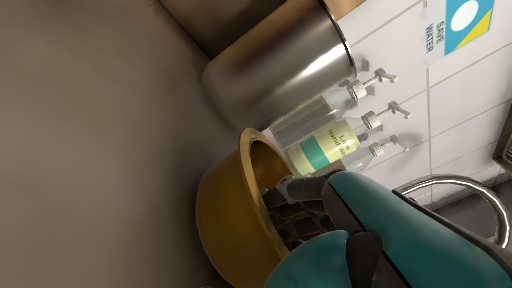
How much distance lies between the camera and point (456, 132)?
609 mm

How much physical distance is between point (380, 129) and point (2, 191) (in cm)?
59.5

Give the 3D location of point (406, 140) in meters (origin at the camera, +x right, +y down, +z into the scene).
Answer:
(0.389, -0.009, 0.588)

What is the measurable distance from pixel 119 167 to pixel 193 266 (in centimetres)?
5.7

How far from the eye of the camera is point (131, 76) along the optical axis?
14.3 cm

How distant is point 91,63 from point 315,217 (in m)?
0.142

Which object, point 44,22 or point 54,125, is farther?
point 44,22

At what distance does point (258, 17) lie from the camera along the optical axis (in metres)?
0.287

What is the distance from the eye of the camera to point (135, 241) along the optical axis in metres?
0.090

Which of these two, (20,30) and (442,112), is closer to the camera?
(20,30)

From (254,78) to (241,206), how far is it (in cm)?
14.1

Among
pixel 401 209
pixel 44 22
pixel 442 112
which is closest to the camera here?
pixel 401 209

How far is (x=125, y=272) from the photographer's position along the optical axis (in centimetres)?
8.1

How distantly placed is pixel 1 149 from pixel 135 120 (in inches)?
2.35

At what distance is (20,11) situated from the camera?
9.9cm

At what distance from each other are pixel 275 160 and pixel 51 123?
0.432 ft

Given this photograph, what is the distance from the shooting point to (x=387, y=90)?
449 mm

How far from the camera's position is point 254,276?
0.350ft

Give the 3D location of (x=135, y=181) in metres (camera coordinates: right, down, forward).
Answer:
(-0.055, 0.017, 0.104)

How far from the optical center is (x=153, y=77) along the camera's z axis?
16.6 cm

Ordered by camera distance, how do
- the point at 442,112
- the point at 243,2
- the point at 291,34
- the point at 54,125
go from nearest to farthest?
the point at 54,125
the point at 291,34
the point at 243,2
the point at 442,112

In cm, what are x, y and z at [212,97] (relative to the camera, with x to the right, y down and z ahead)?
(-4.4, -4.7, 23.0)

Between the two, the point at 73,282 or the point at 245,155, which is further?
the point at 245,155
